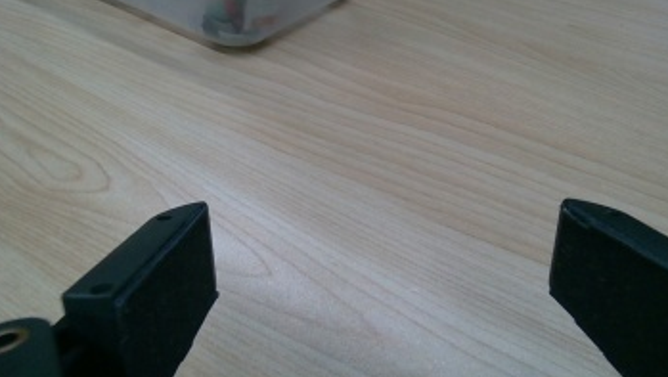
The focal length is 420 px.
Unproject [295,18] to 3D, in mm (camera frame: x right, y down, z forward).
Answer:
(-23, -105, 258)

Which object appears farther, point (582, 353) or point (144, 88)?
point (144, 88)

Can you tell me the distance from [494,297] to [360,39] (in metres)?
0.186

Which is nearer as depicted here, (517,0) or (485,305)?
(485,305)

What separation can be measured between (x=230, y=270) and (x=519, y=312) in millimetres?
99

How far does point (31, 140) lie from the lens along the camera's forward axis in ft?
0.591

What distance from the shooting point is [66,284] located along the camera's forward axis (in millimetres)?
135

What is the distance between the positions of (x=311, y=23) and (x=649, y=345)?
0.256 metres

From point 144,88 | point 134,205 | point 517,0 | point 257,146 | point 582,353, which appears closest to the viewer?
point 582,353

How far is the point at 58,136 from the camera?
183 millimetres

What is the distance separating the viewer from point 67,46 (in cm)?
23.5

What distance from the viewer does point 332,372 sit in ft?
0.395

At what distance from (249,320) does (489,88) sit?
0.183 meters

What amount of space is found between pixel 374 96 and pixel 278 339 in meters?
0.139

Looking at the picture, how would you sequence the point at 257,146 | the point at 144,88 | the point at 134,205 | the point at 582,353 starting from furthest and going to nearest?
the point at 144,88
the point at 257,146
the point at 134,205
the point at 582,353

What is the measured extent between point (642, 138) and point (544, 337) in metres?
0.143

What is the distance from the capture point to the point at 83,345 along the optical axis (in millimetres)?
62

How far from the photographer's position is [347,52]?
252mm

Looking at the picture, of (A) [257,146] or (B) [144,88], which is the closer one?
(A) [257,146]

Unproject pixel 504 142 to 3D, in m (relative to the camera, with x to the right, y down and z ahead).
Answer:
(0.084, -0.023, 0.201)

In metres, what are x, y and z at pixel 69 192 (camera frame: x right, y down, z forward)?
(-0.102, 0.001, 0.162)

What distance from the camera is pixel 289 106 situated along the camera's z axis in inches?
8.26

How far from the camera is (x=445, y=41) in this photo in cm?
27.2
